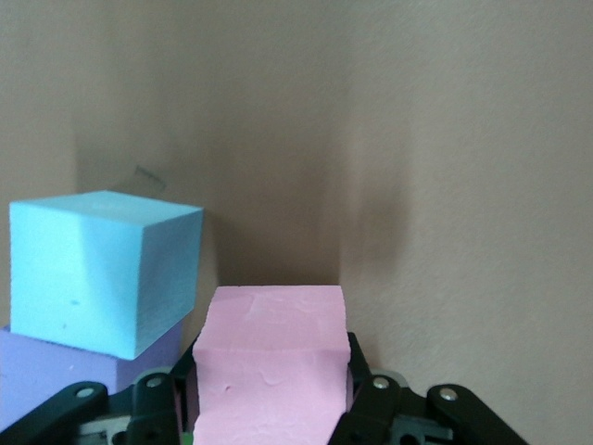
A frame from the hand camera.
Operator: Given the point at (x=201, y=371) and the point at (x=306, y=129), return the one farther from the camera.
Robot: the point at (x=306, y=129)
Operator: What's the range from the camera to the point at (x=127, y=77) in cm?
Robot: 19.2cm
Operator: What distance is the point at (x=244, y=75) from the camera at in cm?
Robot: 18.2cm
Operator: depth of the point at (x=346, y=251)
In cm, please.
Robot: 18.8cm
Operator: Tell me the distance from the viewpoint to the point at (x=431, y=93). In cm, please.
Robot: 16.9cm
